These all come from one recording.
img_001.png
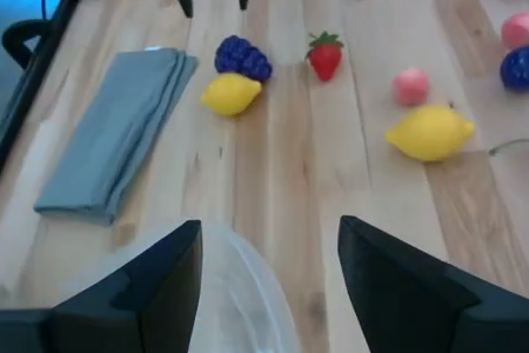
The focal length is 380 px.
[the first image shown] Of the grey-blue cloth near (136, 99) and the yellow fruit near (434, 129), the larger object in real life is the grey-blue cloth.
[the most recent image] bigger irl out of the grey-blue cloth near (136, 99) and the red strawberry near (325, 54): the grey-blue cloth
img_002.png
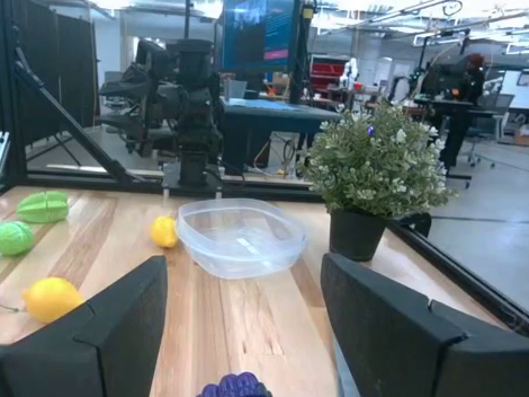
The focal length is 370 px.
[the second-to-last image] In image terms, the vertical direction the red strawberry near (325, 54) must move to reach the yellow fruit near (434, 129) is down.
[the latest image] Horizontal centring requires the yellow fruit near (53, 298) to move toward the right.
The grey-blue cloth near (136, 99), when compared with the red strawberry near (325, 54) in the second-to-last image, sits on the left.
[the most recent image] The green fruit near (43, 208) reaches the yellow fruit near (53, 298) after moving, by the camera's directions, 0.111 m right, 0.083 m down and 0.222 m back.
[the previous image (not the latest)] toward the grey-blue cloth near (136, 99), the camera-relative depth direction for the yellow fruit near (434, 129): farther
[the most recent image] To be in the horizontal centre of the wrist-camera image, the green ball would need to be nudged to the right.
